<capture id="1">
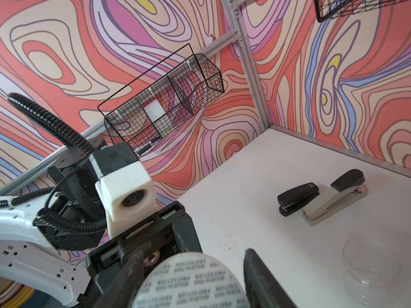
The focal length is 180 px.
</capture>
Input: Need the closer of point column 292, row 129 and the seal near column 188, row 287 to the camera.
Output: the seal near column 188, row 287
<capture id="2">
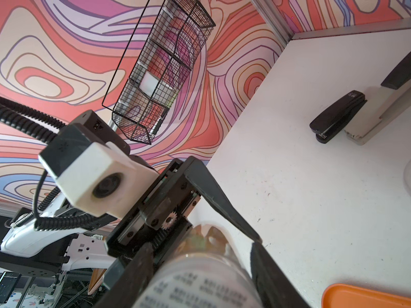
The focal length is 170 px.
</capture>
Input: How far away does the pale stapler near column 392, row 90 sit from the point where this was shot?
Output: 28.1 cm
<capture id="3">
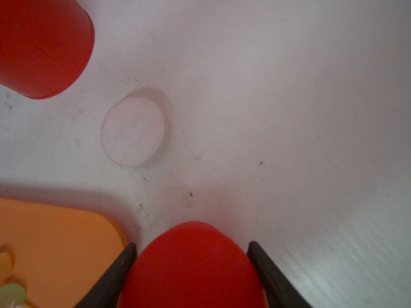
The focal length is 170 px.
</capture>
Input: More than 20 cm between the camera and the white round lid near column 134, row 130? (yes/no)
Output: no
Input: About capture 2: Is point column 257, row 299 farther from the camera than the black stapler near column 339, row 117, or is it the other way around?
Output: the black stapler near column 339, row 117
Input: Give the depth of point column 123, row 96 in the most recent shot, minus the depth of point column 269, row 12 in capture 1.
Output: -39.8 cm
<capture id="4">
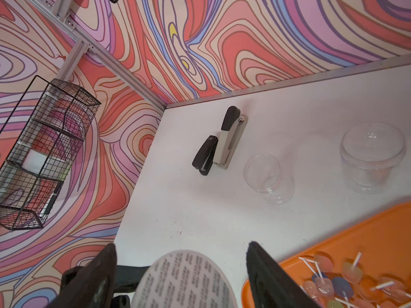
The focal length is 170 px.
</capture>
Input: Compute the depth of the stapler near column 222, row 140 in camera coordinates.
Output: 45.9 cm
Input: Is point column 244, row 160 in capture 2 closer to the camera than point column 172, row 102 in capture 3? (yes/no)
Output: no
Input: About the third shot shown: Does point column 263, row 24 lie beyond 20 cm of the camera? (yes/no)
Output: no
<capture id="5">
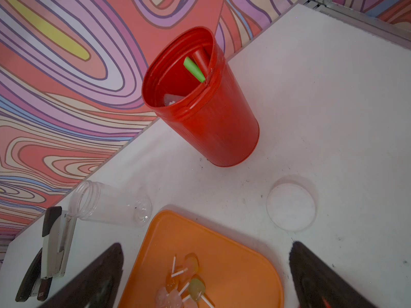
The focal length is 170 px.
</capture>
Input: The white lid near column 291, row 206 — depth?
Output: 20.7 cm
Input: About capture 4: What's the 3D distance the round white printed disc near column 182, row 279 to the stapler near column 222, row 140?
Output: 38.8 cm
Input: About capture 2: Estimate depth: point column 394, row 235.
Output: 25.3 cm
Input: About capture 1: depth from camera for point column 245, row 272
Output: 9.2 cm
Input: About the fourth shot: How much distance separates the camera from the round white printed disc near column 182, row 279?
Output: 8.6 cm
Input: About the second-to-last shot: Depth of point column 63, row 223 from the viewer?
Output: 54.5 cm
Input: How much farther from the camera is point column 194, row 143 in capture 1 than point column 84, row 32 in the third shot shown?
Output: 60.0 cm
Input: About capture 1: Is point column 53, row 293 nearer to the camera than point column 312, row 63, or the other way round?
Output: point column 53, row 293
